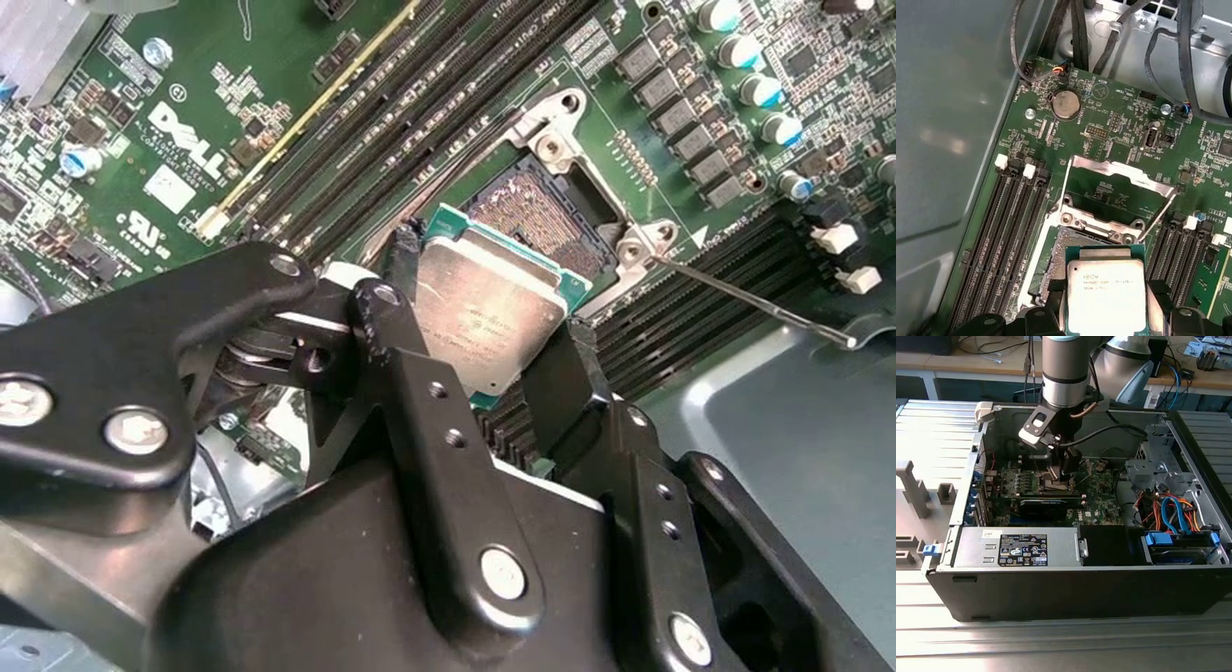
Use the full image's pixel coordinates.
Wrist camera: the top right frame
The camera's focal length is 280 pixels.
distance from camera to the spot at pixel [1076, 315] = 0.141 metres.
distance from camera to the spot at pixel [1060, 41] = 0.227 metres.
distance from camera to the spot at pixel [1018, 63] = 0.184 metres.
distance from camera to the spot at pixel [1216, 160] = 0.194 metres.
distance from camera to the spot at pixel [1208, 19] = 0.121 metres.
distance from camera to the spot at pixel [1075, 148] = 0.205 metres.
